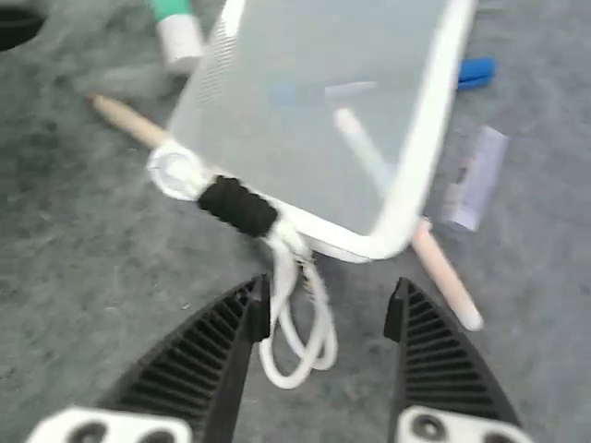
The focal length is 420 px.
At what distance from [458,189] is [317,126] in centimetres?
9.3

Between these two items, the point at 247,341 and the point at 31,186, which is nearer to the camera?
the point at 247,341

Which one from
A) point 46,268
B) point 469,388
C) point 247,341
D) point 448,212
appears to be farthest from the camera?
point 448,212

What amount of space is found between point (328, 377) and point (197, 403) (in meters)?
0.149

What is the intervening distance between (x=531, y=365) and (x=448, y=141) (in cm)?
14.1

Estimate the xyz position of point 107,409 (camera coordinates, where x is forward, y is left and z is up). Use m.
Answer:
(0.077, 0.036, -0.035)

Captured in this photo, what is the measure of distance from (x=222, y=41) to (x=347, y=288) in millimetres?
155

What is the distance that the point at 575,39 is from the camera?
289 millimetres

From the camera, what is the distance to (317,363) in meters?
0.220

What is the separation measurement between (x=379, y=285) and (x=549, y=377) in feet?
0.393

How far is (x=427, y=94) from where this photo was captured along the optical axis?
0.256 m

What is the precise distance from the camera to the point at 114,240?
0.689ft

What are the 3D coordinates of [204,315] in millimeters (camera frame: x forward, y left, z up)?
(111, 27, -25)

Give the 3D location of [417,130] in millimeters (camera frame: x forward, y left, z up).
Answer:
(250, -68, 55)

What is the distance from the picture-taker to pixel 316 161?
23.6 centimetres

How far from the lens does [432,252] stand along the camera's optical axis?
0.766 ft

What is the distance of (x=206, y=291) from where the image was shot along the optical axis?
21.4cm

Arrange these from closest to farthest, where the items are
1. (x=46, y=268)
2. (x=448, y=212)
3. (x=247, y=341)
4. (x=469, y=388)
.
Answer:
(x=469, y=388)
(x=247, y=341)
(x=46, y=268)
(x=448, y=212)

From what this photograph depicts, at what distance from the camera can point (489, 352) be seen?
24.2 cm

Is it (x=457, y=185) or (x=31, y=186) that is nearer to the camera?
(x=31, y=186)

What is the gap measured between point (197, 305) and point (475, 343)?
0.519 feet

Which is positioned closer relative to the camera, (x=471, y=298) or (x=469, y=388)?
(x=469, y=388)

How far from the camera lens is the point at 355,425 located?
22.0cm
